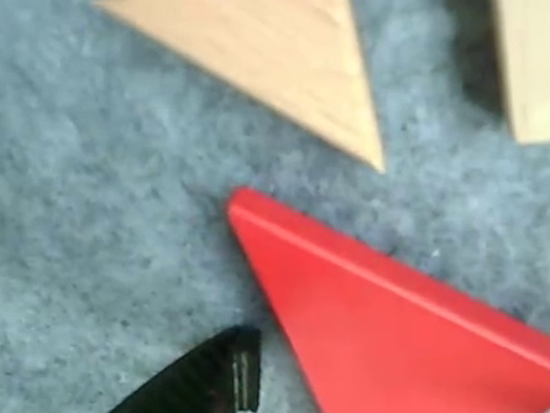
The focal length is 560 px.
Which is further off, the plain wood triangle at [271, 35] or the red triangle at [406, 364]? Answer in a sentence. As for the plain wood triangle at [271, 35] and the red triangle at [406, 364], the farther away is the red triangle.
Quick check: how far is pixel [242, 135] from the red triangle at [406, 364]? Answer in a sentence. The segment joining pixel [242, 135] and the red triangle at [406, 364] has a length of 5 cm.
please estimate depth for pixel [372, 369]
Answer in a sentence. The distance between the lens and pixel [372, 369] is 10 cm.
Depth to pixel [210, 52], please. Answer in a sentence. Looking through the camera, pixel [210, 52] is about 8 cm away.
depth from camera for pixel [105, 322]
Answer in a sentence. The range from the camera to pixel [105, 322] is 12 cm.
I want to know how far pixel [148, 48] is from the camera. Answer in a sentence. Pixel [148, 48] appears at a camera distance of 9 cm.
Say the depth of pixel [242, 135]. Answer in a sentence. The distance from the camera to pixel [242, 135] is 9 cm.
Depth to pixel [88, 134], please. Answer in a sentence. Measured from the camera, pixel [88, 134] is 10 cm away.
